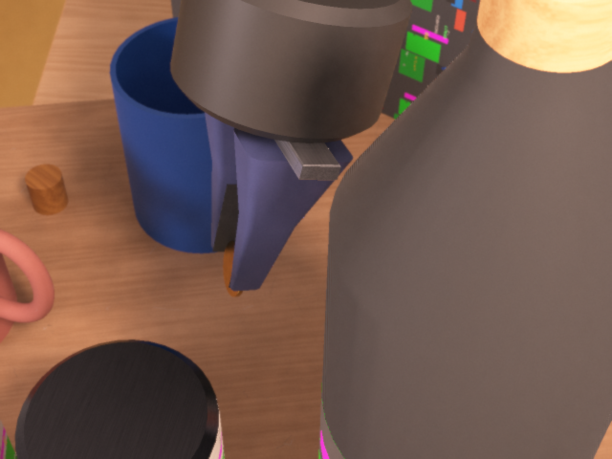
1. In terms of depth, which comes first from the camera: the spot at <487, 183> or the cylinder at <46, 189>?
The nearer one is the spot at <487, 183>.
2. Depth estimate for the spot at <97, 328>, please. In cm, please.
It's roughly 50.6 cm from the lens.
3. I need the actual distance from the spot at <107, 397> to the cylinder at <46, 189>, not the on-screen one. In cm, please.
Close to 22.5 cm.
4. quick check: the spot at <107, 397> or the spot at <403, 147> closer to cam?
The spot at <403, 147> is nearer the lens.
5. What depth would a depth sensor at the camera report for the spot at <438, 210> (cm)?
It's about 20.8 cm away.
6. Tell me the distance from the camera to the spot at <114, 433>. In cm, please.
Its depth is about 34.0 cm.
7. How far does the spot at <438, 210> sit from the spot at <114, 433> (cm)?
Just about 18.1 cm.
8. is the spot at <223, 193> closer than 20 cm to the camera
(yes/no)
No
